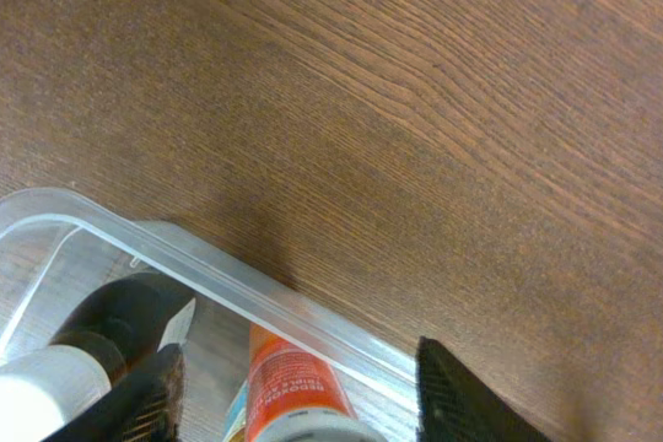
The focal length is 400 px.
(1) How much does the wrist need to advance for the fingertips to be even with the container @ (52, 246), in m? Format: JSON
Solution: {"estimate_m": 0.11}
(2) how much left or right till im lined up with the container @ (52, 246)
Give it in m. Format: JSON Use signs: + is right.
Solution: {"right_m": -0.12}
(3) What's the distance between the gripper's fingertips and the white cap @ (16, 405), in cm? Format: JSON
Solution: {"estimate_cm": 6}
